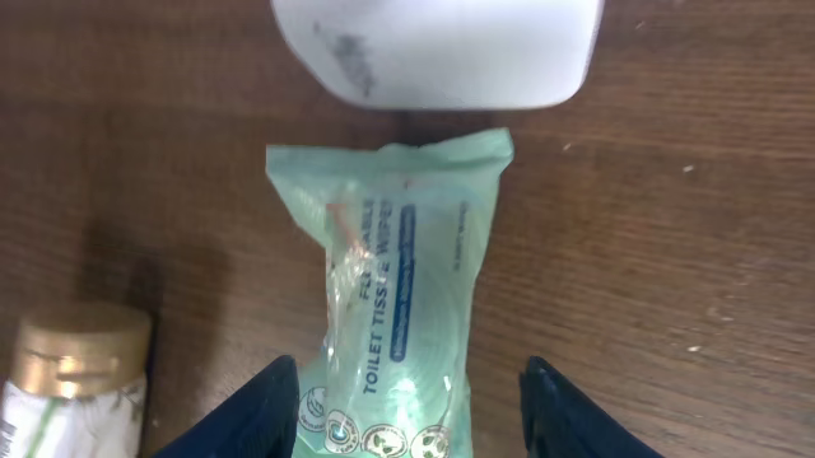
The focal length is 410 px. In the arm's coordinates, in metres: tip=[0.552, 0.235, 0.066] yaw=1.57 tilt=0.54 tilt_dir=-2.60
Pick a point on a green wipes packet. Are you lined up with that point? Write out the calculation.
Green wipes packet: at (395, 204)
Going straight down, the gripper lands at: (432, 348)
Offset right in the image ≈ -0.011 m
Offset up in the image ≈ 0.042 m
Image right, in the arm's axes = (cos(yaw), sin(yaw)) = (cos(1.57), sin(1.57)) = (0.001, 1.000)
Image up, in the arm's axes = (-sin(yaw), cos(yaw)) = (-1.000, 0.001)
Move = offset right × image right + offset up × image up = -0.011 × (0.001, 1.000) + 0.042 × (-1.000, 0.001) = (-0.042, -0.011) m
New position = tip + move = (0.552, 0.235) + (-0.042, -0.011) = (0.510, 0.224) m
Length of the move = √((-0.042)² + (-0.011)²) = 0.043 m
Lined up (within 0.02 m)? 0.043 ≥ 0.02, so no
